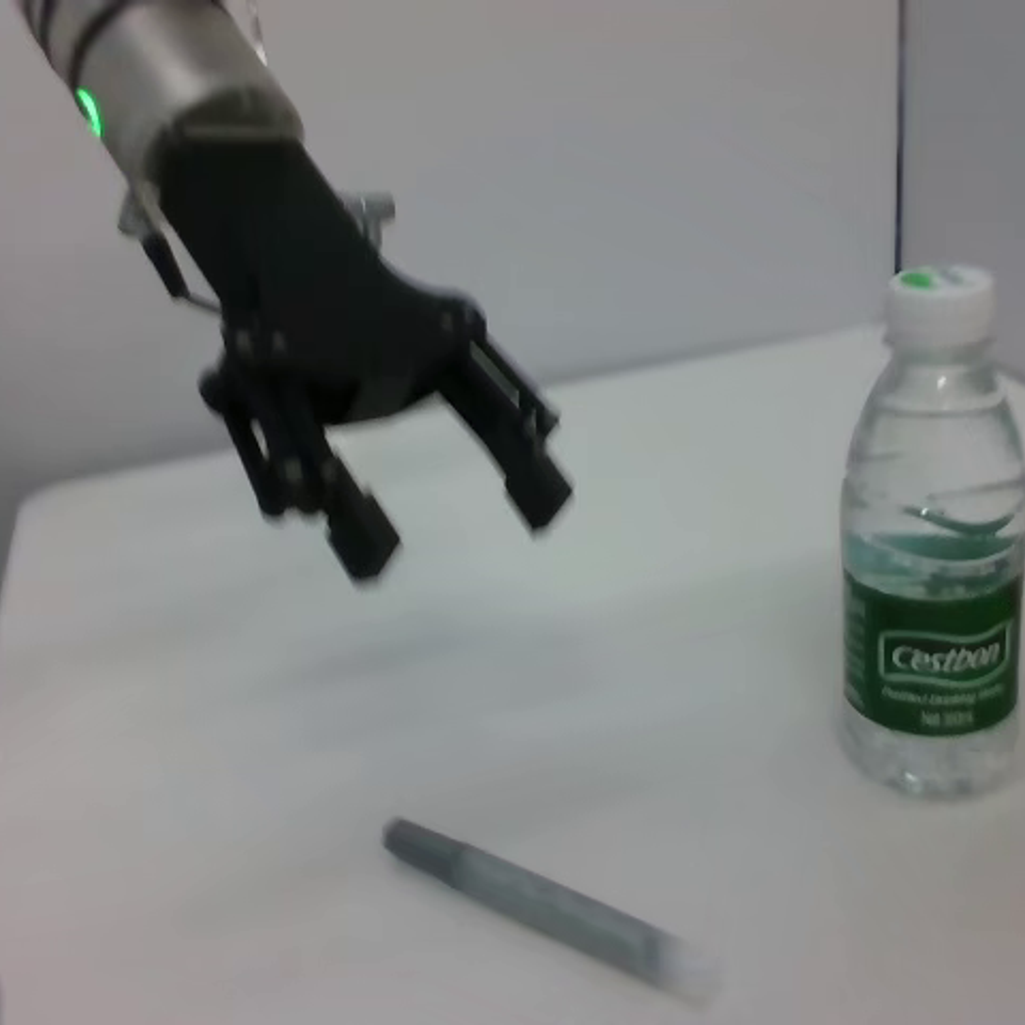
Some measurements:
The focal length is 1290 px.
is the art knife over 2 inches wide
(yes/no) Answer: No
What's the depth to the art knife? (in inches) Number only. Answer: 16.4
